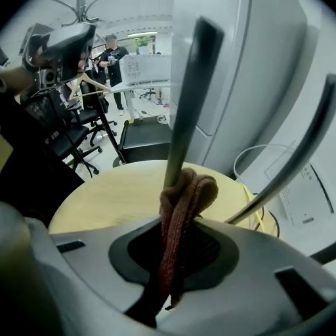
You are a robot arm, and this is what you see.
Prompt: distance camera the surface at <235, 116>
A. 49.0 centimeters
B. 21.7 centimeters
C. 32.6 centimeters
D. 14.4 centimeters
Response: C.

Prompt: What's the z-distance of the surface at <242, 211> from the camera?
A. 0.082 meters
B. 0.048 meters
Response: A.

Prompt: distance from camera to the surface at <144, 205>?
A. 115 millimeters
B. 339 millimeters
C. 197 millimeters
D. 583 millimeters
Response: C.

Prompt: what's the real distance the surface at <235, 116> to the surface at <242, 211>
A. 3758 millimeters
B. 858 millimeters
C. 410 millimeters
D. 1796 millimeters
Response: C.

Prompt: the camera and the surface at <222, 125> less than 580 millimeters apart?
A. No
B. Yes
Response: B.

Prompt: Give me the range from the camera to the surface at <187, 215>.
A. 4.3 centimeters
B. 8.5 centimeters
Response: B.

